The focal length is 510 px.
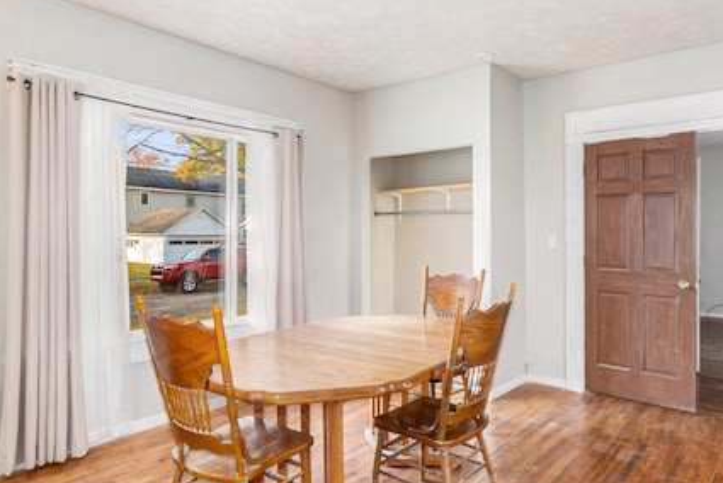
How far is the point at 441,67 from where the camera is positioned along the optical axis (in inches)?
163

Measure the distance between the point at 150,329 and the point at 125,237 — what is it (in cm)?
176

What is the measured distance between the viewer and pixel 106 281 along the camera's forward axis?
11.3 ft

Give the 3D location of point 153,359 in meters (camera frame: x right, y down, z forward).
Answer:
(-0.75, 0.44, 2.01)

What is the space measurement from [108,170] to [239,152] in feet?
3.58

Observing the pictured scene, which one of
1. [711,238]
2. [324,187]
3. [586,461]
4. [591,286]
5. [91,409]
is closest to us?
[586,461]

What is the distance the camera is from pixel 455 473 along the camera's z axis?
2.70 metres

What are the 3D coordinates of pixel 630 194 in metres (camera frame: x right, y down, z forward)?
(2.13, -0.37, 3.76)

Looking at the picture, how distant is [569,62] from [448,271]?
2165 mm

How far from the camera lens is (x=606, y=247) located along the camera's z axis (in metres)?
3.92

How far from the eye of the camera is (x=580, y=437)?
3.15 m

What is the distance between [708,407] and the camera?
11.7ft

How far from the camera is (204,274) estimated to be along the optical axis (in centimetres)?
413

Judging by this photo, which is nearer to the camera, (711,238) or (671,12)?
(671,12)

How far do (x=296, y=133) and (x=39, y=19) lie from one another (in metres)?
1.83

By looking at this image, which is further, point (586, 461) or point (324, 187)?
point (324, 187)

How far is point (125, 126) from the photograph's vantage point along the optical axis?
11.6ft

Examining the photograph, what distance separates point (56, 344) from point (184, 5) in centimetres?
210

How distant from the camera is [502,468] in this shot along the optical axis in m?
2.80

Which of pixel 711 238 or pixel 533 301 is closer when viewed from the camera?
pixel 533 301

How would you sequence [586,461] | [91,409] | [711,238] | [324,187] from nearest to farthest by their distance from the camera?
[586,461]
[91,409]
[324,187]
[711,238]

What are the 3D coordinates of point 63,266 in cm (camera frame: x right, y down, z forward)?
(-166, 14, 315)

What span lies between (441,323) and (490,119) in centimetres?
188
